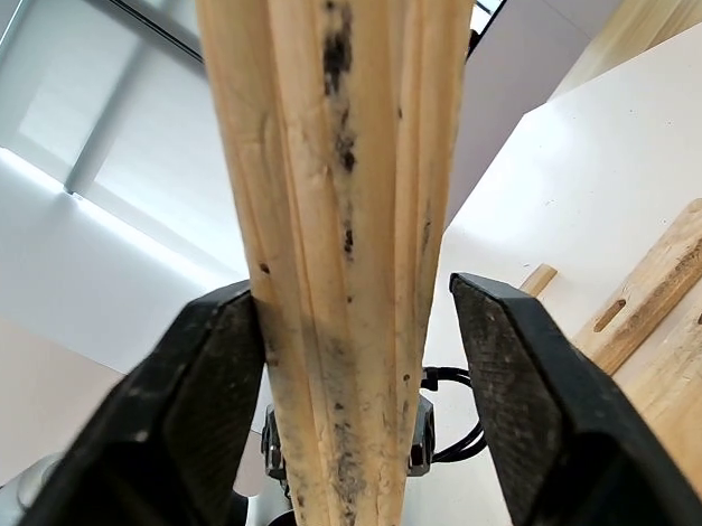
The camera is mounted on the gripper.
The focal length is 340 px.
Prompt: Work out how much farther point (x=361, y=394) lies from the camera than point (x=244, y=50) does.
Response: 2.6 cm

